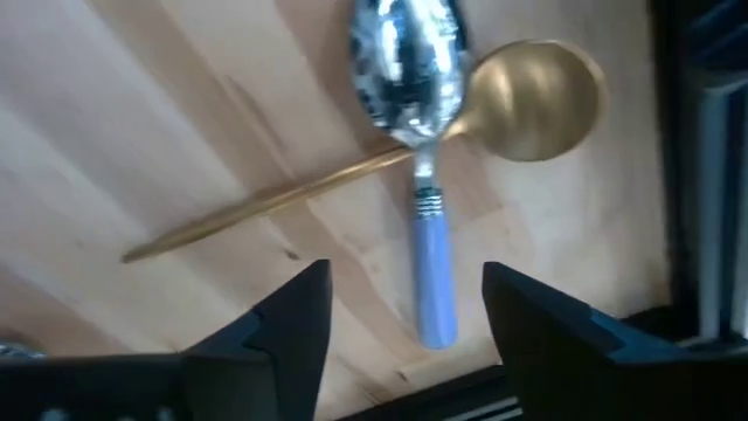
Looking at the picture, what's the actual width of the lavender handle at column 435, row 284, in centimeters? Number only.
1.5
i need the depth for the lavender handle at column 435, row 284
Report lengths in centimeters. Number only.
16.4
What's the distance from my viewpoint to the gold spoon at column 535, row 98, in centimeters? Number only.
12.1
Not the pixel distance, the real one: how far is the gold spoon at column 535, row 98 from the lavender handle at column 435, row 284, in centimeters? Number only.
8.5
